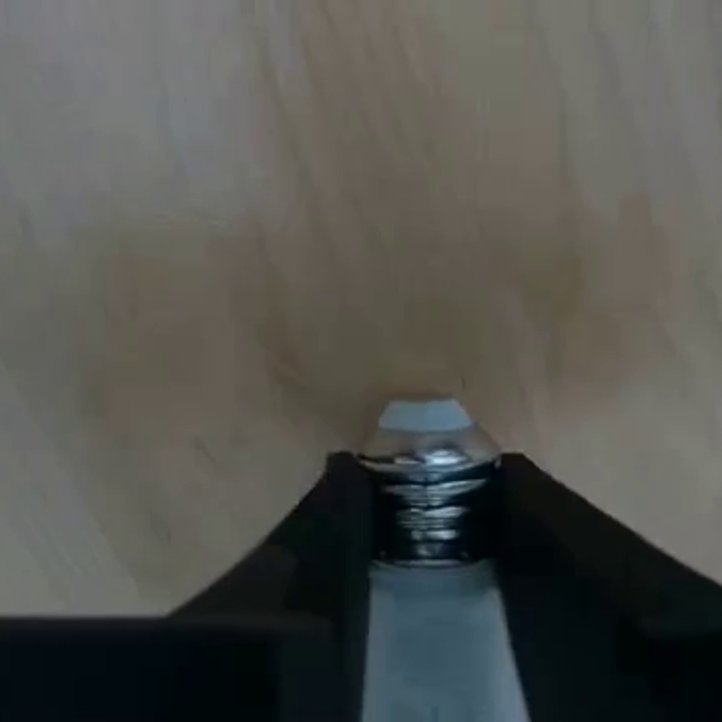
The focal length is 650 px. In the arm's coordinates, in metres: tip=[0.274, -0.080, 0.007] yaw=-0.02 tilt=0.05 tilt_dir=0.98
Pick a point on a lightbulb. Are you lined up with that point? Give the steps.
Lightbulb: pixel (428, 472)
Going straight down, the gripper lands at: (430, 472)
Error right in the picture ≈ -0.002 m
Error up in the picture ≈ 0.005 m
Picture right, in the arm's axes = (cos(yaw), sin(yaw)) = (cos(-0.02), sin(-0.02)) = (1.000, -0.020)
Picture up, in the arm's axes = (-sin(yaw), cos(yaw)) = (0.020, 1.000)
Move = error right × picture right + error up × picture up = -0.002 × (1.000, -0.020) + 0.005 × (0.020, 1.000) = (-0.002, 0.005) m
Goal = tip + move = (0.274, -0.080) + (-0.002, 0.005) = (0.272, -0.075) m
Distance to move = √((-0.002)² + 0.005²) = 0.005 m
Lined up (within 0.02 m)? 0.005 < 0.02, so yes
